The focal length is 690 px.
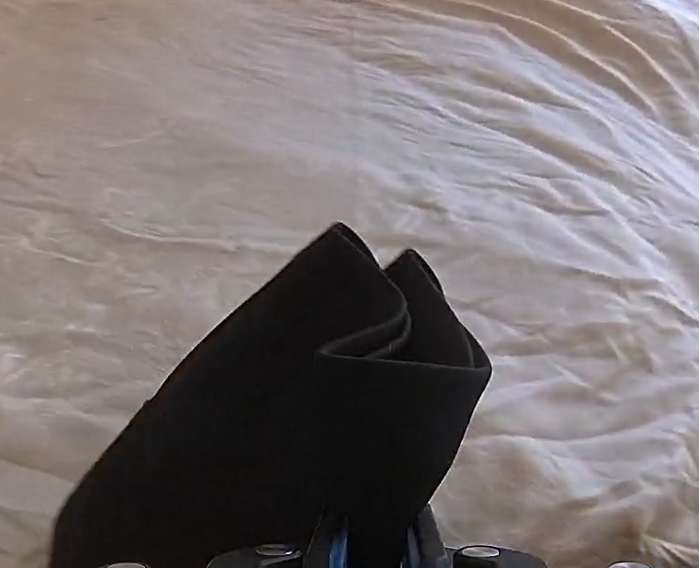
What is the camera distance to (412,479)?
135mm

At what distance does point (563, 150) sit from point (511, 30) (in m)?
0.38

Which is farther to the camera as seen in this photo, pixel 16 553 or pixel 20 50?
pixel 20 50

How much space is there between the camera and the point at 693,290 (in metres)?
0.54

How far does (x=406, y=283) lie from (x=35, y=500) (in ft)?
0.89

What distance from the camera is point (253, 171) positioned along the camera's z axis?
0.59 meters

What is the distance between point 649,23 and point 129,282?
36.22 inches

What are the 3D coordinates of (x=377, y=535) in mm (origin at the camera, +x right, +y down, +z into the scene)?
(6, 52, 134)

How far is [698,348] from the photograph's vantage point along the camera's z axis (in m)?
0.47

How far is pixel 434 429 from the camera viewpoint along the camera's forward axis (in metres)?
0.14

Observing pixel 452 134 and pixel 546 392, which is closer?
pixel 546 392

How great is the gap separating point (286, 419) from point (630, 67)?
955 mm

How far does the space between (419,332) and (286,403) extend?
0.106 ft

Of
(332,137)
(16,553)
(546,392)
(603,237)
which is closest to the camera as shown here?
(16,553)

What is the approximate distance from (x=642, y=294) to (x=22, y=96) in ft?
2.15

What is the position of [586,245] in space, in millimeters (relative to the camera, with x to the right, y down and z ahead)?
(198, -35, 551)

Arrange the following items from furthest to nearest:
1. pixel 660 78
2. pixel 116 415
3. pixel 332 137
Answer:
1. pixel 660 78
2. pixel 332 137
3. pixel 116 415

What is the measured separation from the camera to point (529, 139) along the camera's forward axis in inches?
28.19

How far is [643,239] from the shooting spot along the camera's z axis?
1.917 feet

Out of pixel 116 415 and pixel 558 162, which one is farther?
pixel 558 162

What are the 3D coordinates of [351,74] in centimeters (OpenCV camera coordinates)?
(0.1, -25.6, 80.7)

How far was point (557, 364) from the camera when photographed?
44.5cm

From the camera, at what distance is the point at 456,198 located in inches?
22.80
